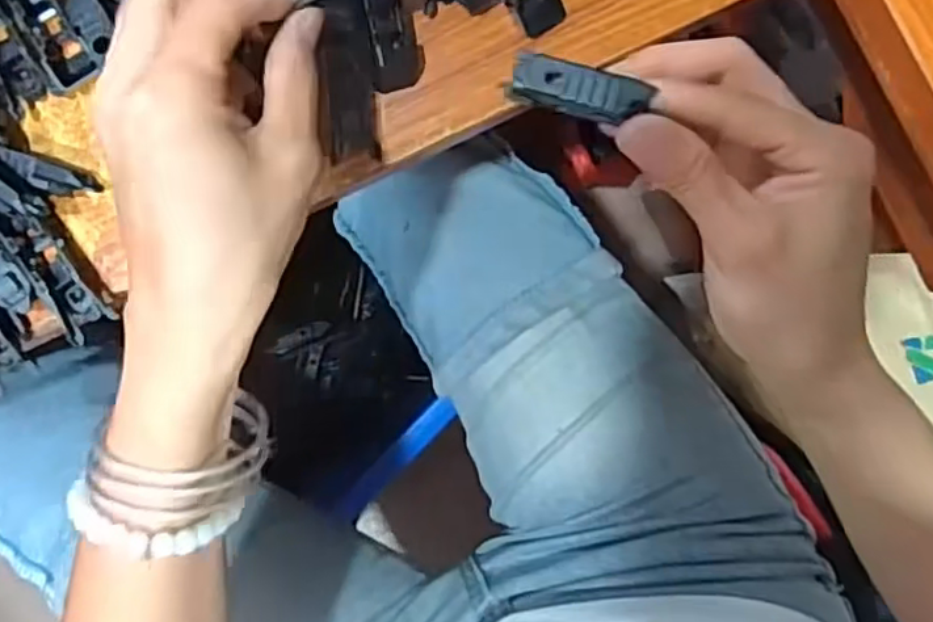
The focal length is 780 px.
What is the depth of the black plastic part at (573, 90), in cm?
25.0
